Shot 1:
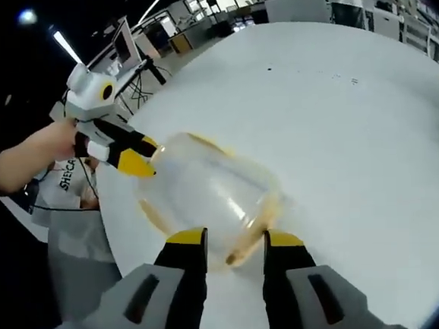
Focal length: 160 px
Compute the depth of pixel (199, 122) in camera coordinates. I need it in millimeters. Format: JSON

{"estimate_mm": 346}

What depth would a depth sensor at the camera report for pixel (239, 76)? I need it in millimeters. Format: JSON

{"estimate_mm": 384}

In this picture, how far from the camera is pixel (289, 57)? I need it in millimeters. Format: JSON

{"estimate_mm": 344}

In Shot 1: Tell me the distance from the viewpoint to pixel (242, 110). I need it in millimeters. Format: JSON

{"estimate_mm": 303}

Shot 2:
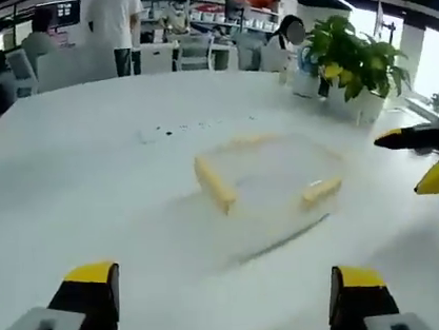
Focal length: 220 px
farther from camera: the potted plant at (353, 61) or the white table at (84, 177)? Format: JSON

{"estimate": "potted plant"}

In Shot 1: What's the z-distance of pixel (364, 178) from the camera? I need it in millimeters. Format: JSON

{"estimate_mm": 142}

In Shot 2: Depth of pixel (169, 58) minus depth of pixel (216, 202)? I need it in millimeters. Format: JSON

{"estimate_mm": 2474}

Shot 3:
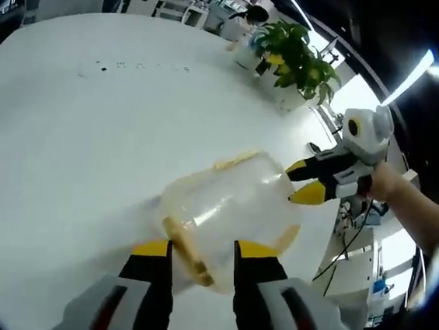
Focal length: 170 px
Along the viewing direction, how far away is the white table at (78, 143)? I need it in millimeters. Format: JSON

{"estimate_mm": 149}

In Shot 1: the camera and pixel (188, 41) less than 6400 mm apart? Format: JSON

{"estimate": true}

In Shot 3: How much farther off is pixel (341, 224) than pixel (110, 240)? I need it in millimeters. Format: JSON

{"estimate_mm": 2510}

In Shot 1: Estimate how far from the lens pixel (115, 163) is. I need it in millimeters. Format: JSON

{"estimate_mm": 165}

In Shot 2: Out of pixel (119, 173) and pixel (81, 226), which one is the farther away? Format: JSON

{"estimate": "pixel (119, 173)"}

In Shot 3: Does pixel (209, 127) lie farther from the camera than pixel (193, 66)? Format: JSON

{"estimate": false}

